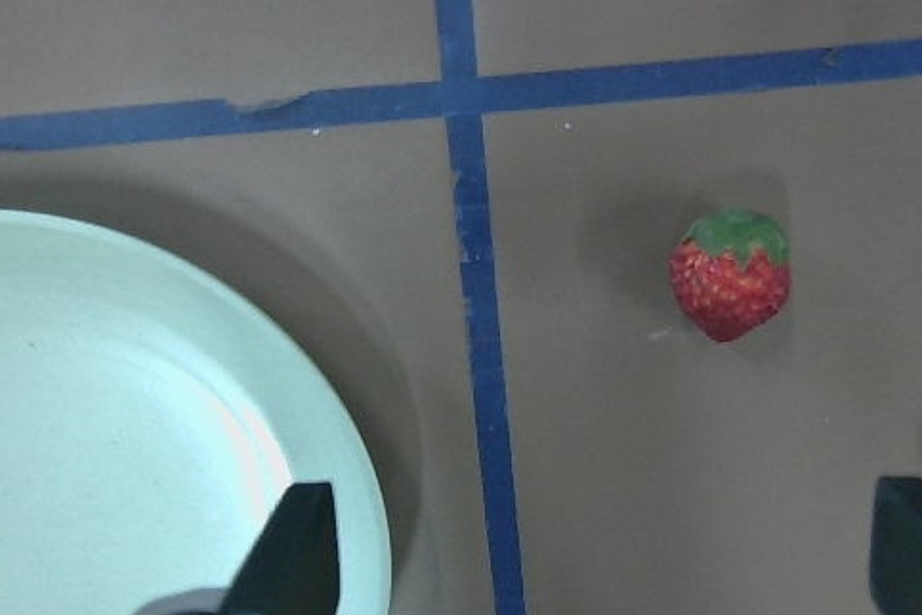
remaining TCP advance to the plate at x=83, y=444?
3.5 in.
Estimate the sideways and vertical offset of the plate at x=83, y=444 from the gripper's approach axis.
5.6 in left, then 1.0 in down.
